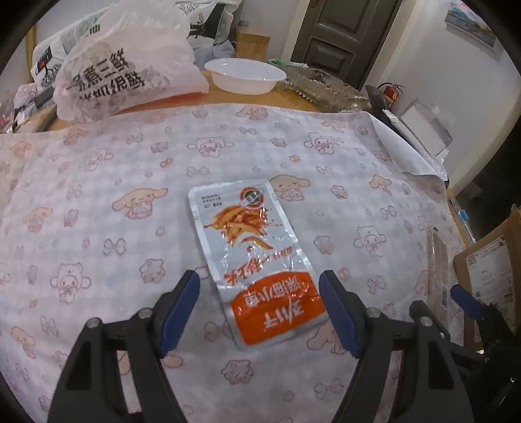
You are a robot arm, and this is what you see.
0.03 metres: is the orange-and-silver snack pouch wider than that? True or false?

true

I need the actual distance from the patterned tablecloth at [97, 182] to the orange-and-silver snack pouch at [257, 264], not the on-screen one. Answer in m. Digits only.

0.166

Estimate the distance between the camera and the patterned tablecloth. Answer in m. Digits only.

0.140

